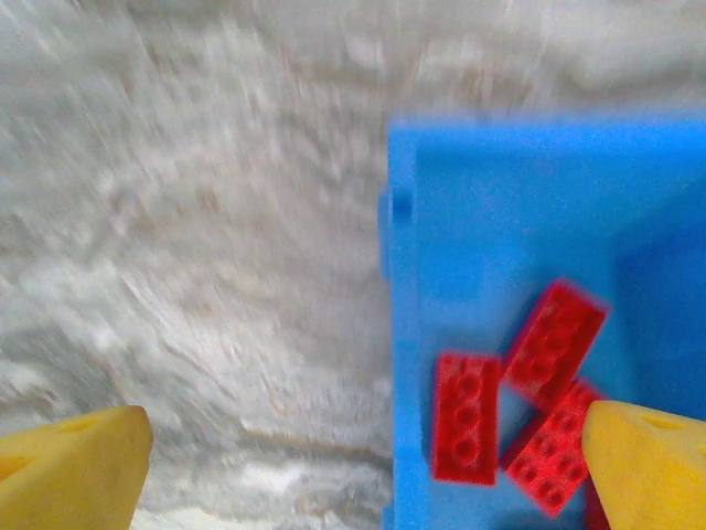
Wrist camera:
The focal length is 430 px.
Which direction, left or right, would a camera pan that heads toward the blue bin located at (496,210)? right
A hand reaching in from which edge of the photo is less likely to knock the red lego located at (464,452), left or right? left
